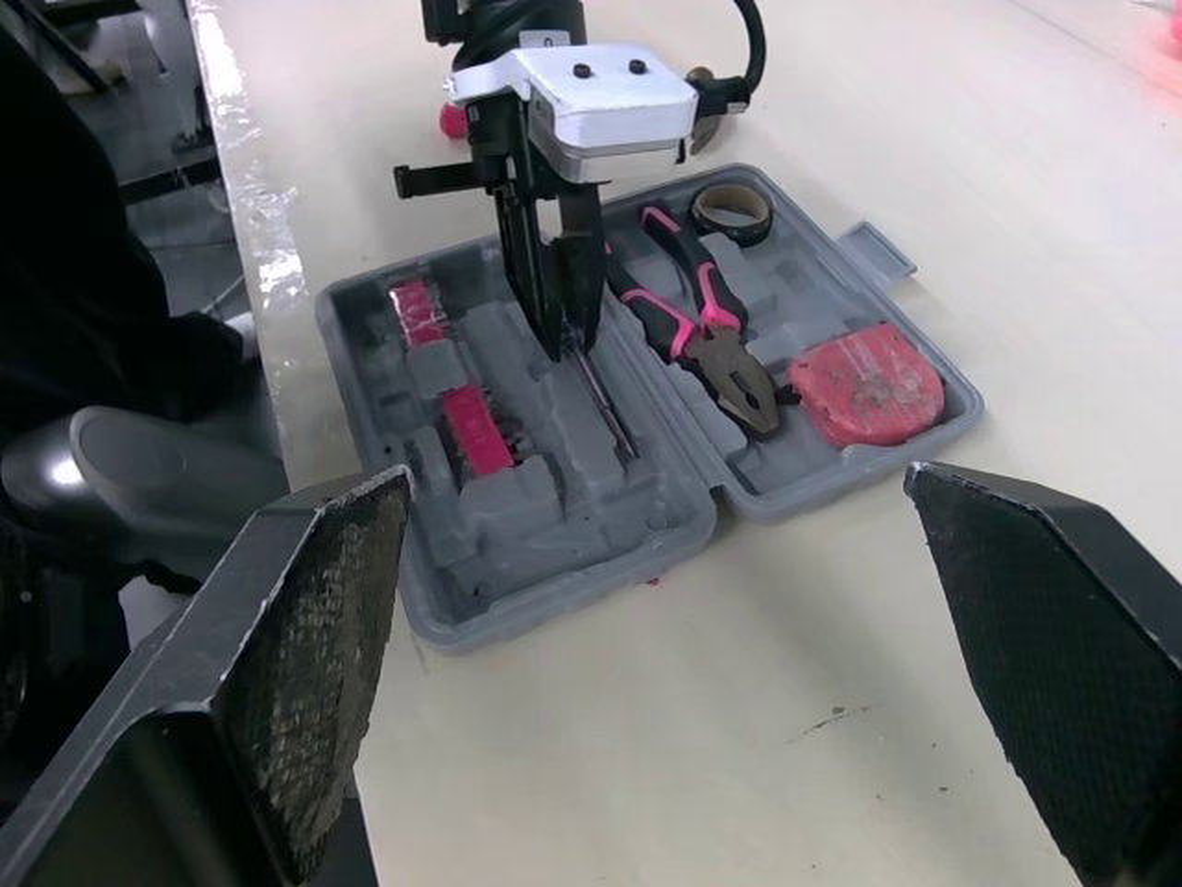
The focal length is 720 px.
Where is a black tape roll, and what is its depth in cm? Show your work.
Pixel: (721, 204)
Edge pixels: (694, 199), (771, 226)
Apparent span = sqrt((771 - 694)^2 + (226 - 199)^2) = 82 px
True span: about 4.3 cm
Depth = focal length * true span / apparent span = 720 * 4.3 / 82 = 37.8 cm
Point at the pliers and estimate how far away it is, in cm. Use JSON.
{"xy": [704, 346], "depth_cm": 31.7}
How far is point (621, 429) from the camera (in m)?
0.30
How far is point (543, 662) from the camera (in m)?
0.26
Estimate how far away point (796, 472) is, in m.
0.28
